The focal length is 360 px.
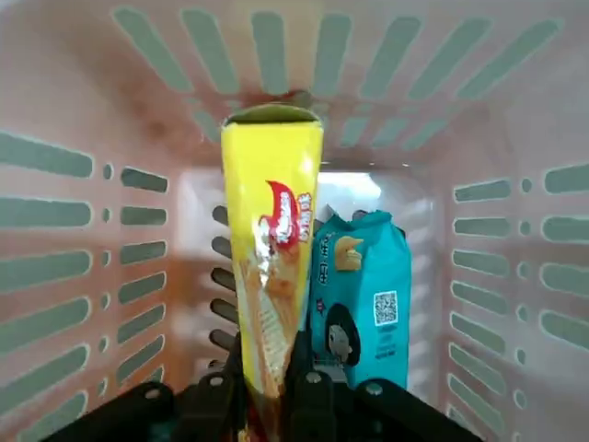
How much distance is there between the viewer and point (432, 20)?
8.2 centimetres

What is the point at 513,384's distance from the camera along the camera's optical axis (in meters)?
0.141

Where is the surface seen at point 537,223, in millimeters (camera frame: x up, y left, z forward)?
(0, -90, 131)

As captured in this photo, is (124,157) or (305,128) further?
(124,157)

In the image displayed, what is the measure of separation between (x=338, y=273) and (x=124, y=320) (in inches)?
3.83

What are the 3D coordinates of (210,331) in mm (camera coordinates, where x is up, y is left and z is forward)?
(-64, 50, 209)

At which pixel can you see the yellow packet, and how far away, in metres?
(270, 276), 0.111 metres

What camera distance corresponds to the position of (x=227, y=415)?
95mm

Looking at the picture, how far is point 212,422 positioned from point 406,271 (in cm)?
11.3

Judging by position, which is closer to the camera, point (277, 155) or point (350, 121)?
point (277, 155)

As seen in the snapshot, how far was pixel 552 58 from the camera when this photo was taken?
0.094m

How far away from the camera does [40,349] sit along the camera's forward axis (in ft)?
0.347

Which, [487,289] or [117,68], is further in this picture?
[487,289]

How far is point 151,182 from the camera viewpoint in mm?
172

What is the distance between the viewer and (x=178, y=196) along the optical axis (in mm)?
200

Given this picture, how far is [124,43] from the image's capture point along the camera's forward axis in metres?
0.093

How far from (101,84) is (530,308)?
168 millimetres

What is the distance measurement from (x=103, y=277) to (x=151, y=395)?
55 millimetres
